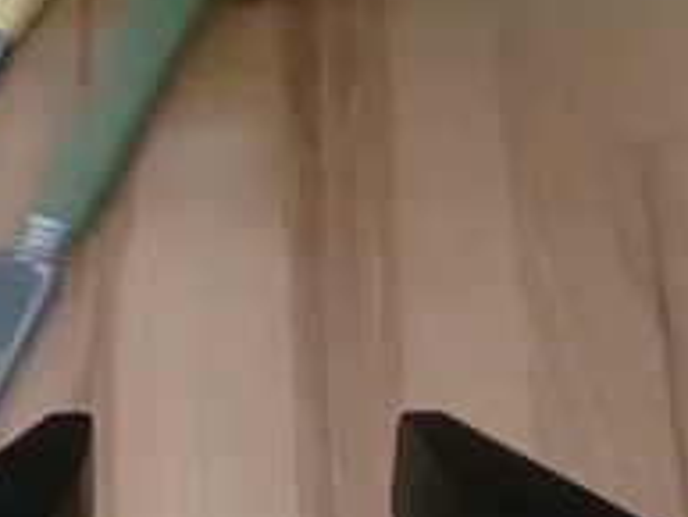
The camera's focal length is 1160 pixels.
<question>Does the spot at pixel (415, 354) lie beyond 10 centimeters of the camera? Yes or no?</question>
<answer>Yes.</answer>
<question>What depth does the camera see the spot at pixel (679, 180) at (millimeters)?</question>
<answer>The camera is 245 millimeters from the spot at pixel (679, 180).</answer>
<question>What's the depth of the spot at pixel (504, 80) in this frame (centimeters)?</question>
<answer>About 25.6 centimeters.</answer>
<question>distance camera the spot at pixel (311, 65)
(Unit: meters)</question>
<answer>Looks like 0.262 meters.</answer>
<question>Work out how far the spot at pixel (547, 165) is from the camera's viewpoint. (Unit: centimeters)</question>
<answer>Around 24.8 centimeters.</answer>
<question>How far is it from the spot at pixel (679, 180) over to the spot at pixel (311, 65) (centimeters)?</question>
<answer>Just about 8.0 centimeters.</answer>
